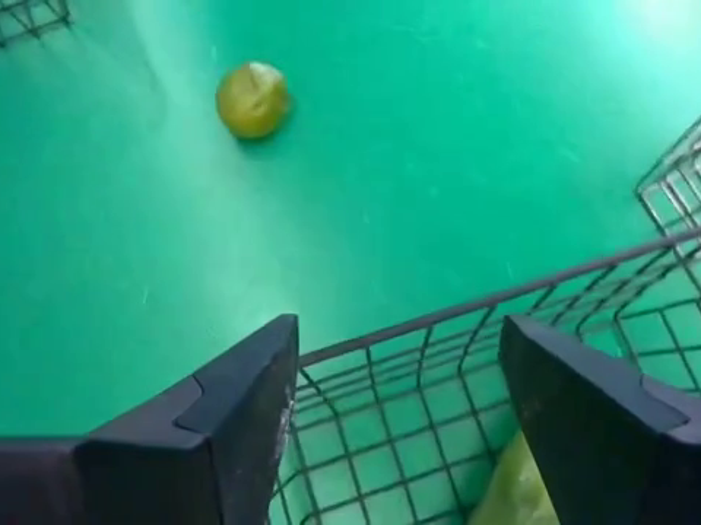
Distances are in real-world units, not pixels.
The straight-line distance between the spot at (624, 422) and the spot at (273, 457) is 58 millimeters.
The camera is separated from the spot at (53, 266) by 332 millimeters.
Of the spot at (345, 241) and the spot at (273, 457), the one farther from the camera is the spot at (345, 241).
